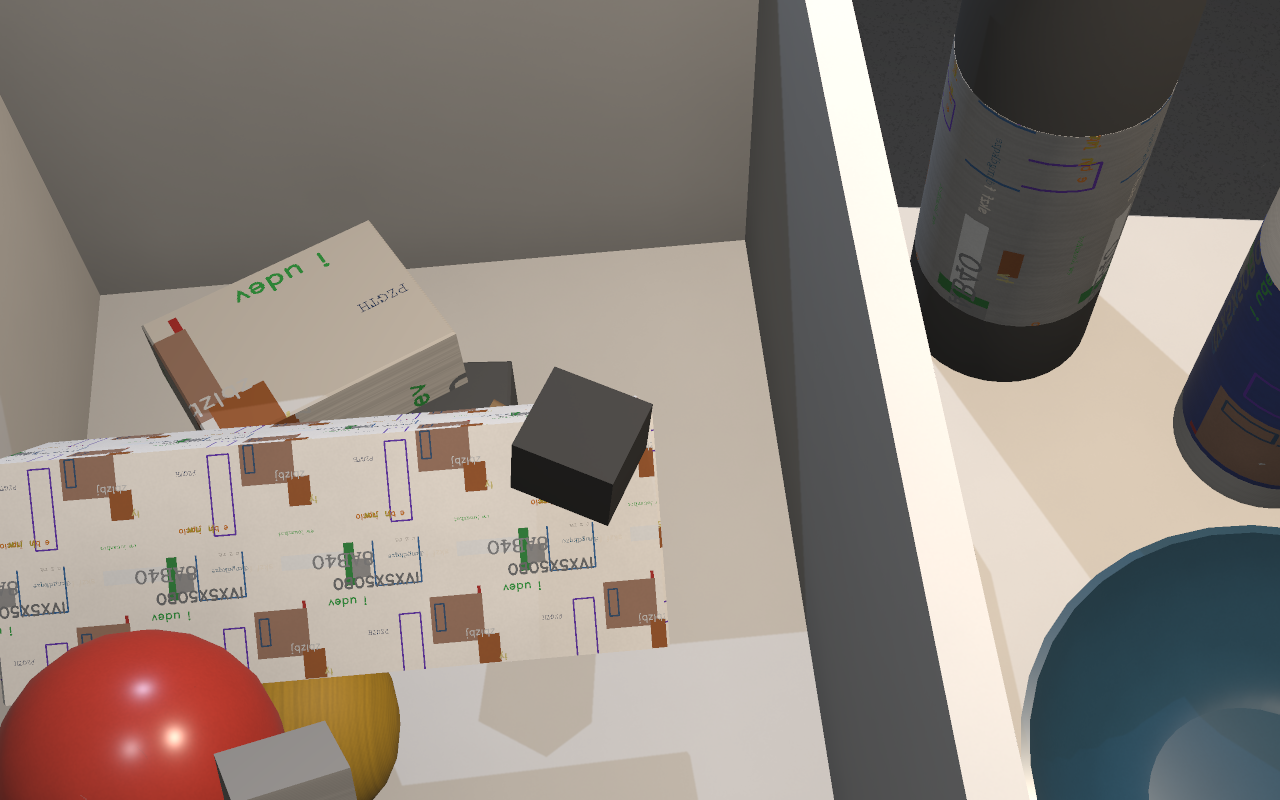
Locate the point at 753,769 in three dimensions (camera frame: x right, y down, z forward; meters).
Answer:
(0.040, 0.130, 0.593)

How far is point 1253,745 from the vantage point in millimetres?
593

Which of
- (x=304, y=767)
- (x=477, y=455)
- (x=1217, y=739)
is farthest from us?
(x=1217, y=739)

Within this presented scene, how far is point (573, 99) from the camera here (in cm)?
63.2

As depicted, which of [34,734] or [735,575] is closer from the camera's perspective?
[34,734]

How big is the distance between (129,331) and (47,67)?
0.137 meters

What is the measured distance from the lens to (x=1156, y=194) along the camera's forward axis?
1.650 m

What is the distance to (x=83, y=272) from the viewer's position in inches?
26.99

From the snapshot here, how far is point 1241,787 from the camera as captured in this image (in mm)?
585

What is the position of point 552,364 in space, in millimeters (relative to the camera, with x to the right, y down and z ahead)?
(-36, -14, 685)

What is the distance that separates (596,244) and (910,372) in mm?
306

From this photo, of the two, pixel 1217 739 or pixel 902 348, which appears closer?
pixel 902 348

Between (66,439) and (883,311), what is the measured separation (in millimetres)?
355

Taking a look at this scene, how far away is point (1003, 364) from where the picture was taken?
26.34 inches

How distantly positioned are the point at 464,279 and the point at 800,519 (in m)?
0.189

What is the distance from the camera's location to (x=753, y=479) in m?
0.655

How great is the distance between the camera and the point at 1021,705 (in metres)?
0.607
